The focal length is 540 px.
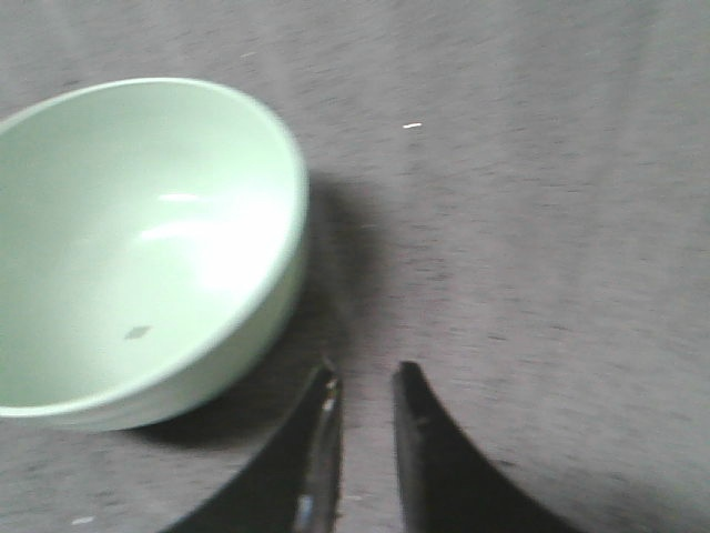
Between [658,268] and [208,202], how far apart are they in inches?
10.38

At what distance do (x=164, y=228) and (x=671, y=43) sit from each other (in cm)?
39.8

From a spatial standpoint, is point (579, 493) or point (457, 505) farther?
point (579, 493)

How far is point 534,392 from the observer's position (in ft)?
0.887

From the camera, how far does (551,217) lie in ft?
1.100

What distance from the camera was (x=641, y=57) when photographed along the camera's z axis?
41.6 cm

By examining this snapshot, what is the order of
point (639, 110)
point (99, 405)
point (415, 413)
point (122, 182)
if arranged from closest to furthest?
point (415, 413)
point (99, 405)
point (122, 182)
point (639, 110)

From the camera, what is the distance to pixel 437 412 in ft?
0.299

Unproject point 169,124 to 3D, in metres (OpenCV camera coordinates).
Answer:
(-0.110, -0.075, 0.314)

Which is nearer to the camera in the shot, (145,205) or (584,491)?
(584,491)

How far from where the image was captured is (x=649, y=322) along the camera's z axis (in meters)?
0.285

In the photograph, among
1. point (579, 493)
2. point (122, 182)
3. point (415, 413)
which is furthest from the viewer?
point (122, 182)

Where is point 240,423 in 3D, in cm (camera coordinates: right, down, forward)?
(-6.1, 8.6, 27.9)

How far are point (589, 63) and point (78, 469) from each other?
0.431m

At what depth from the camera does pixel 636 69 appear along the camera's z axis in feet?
1.339

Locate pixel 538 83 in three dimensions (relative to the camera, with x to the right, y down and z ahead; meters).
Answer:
(0.135, -0.129, 0.412)

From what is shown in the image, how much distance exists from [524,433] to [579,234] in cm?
12.8

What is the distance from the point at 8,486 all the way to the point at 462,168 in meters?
0.317

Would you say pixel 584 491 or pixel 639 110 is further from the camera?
pixel 639 110

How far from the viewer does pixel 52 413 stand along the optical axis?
194 mm

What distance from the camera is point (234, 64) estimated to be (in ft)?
1.573

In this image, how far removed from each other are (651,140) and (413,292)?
0.642 ft

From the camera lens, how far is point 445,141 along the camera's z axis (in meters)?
0.388
